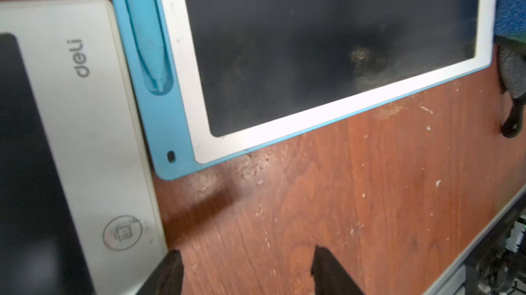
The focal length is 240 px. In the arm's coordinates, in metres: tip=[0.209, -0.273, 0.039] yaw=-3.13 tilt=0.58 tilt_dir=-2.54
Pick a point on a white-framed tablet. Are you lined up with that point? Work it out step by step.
White-framed tablet: pixel (37, 233)
Where the gripper would land: (225, 224)
Error right in the image ≈ -0.068 m
Error up in the image ≈ 0.016 m (measured parallel to the ground, though from here the point appears below the landing spot)
Image right, in the arm's axes = (cos(yaw), sin(yaw)) = (cos(-3.13), sin(-3.13)) = (-1.000, -0.012)
Image up, in the arm's axes = (-sin(yaw), cos(yaw)) = (0.012, -1.000)
Move = error right × image right + error up × image up = -0.068 × (-1.000, -0.012) + 0.016 × (0.012, -1.000) = (0.068, -0.015) m
New position = tip + move = (0.209, -0.273) + (0.068, -0.015) = (0.277, -0.288) m
Distance to move = √(0.068² + (-0.015)²) = 0.070 m
Lined up (within 0.02 m)? 0.070 ≥ 0.02, so no
